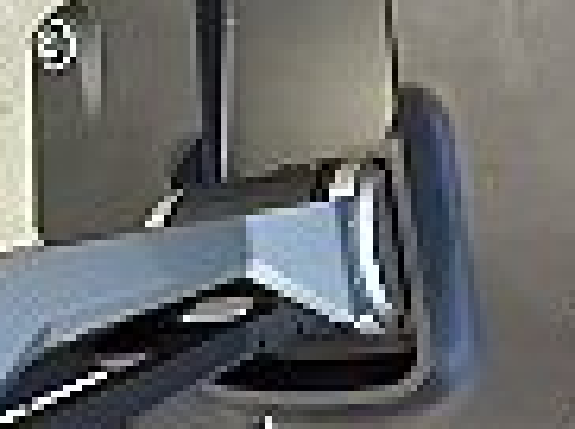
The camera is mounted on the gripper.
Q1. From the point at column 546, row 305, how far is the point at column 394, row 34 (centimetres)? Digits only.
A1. 23.0

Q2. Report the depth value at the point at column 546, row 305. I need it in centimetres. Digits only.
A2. 36.0

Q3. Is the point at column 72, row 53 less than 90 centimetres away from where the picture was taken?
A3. Yes

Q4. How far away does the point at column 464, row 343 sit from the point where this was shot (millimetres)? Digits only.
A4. 382

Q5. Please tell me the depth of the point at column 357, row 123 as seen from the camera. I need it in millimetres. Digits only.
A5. 481

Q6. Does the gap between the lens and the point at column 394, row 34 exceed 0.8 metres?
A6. No

